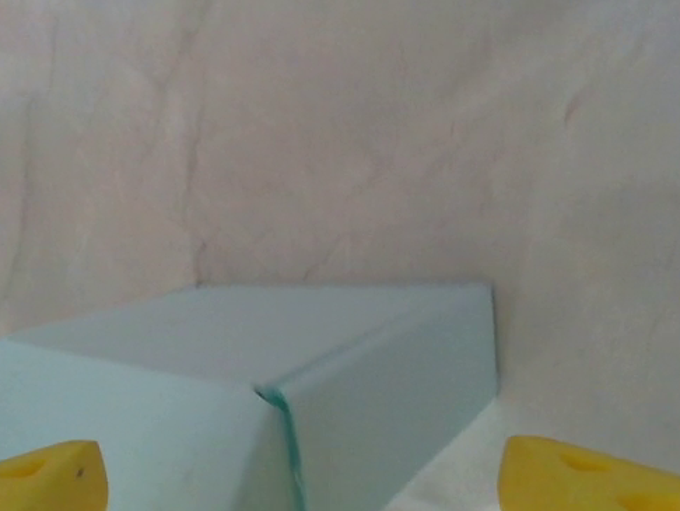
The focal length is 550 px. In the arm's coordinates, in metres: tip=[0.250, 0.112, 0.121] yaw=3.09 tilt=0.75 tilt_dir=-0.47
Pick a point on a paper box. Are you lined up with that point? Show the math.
Paper box: pixel (272, 343)
Spot straight below the gripper: (523, 319)
Gap right in the picture ~ -0.038 m
Gap up in the picture ~ 0.004 m
Picture right, in the arm's axes = (cos(yaw), sin(yaw)) = (cos(3.09), sin(3.09)) = (-0.999, 0.052)
Picture up, in the arm's axes = (-sin(yaw), cos(yaw)) = (-0.052, -0.999)
Move = gap right * picture right + gap up * picture up = -0.038 * (-0.999, 0.052) + 0.004 * (-0.052, -0.999) = (0.038, -0.006) m
New position = tip + move = (0.250, 0.112) + (0.038, -0.006) = (0.288, 0.106) m
Length of the move = sqrt(0.038**2 + (-0.006)**2) = 0.038 m
Lined up (within 0.02 m)? 0.038 >= 0.02, so no
